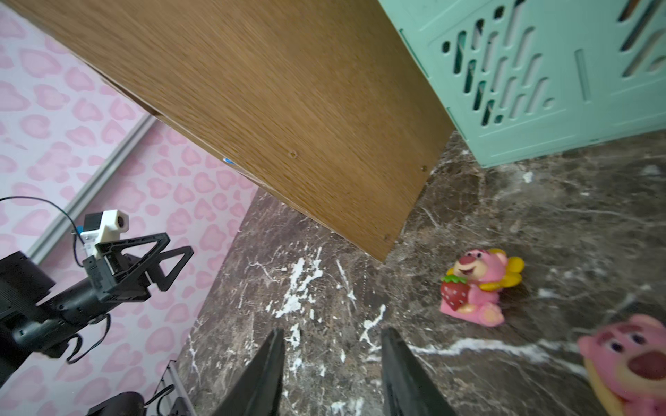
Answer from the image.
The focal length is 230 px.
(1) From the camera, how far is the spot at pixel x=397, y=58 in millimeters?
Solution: I'd say 245mm.
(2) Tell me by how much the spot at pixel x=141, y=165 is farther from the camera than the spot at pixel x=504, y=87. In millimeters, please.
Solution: Close to 544mm.
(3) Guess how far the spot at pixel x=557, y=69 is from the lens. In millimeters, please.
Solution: The depth is 157mm.
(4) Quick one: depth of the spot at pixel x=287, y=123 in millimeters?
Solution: Its depth is about 204mm.
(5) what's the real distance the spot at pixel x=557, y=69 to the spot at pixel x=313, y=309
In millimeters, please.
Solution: Around 347mm, point to point.
